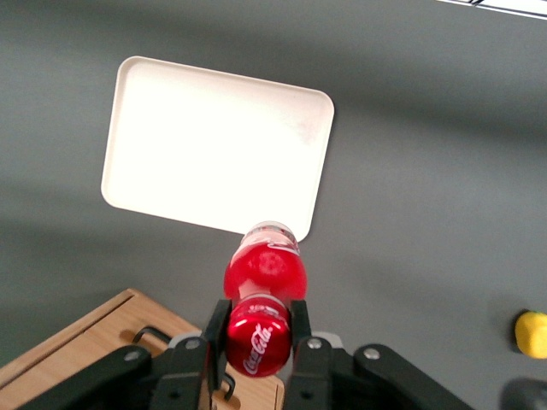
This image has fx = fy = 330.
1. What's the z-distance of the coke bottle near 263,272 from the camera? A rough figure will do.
The camera is 0.18m from the coke bottle near 263,272.
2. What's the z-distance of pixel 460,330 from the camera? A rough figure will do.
The camera is 0.59m from pixel 460,330.
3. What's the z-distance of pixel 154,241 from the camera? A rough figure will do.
The camera is 0.60m from pixel 154,241.
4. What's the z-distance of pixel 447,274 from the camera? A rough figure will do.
The camera is 0.58m from pixel 447,274.
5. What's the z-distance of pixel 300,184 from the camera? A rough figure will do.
The camera is 0.58m from pixel 300,184.
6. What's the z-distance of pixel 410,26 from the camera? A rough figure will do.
The camera is 0.54m from pixel 410,26.
